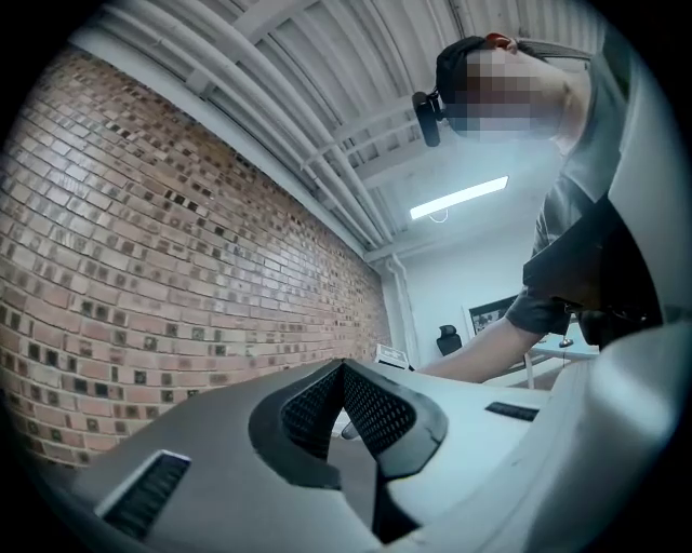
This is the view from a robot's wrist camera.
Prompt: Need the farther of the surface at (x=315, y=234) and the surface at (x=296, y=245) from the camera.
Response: the surface at (x=315, y=234)

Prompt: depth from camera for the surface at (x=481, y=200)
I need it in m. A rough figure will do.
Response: 2.1m

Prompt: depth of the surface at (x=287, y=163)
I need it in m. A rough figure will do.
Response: 1.3m

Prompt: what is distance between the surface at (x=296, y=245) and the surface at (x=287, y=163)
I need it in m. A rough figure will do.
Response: 0.8m

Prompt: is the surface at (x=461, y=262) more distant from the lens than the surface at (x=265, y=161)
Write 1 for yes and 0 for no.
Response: 1

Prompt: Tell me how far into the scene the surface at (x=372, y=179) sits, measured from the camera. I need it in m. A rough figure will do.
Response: 1.7m

